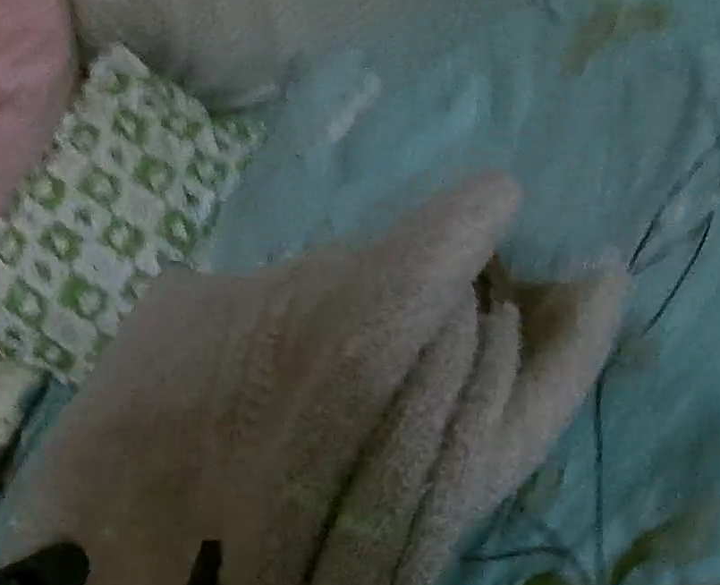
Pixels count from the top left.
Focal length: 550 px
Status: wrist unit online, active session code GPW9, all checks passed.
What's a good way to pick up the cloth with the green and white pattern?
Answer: Pinch a loose edge and lift gently
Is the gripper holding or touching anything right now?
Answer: Nothing clearly gripped; its tips are over the beige fabric
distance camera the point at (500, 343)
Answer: Approximately 12.3 cm
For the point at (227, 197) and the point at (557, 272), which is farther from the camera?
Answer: The point at (227, 197)
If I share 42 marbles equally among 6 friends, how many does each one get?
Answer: Each friend gets 7 marbles.
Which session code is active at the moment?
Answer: The active session code is GPW9.
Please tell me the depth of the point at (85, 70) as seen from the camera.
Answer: Approximately 57.1 cm
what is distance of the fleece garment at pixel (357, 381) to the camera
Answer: Approximately 11.3 cm
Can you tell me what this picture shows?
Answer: A folded, fuzzy beige fabric item lies on a blue sheet with a plant-like print, next to a green and white patterned cloth and something pink.
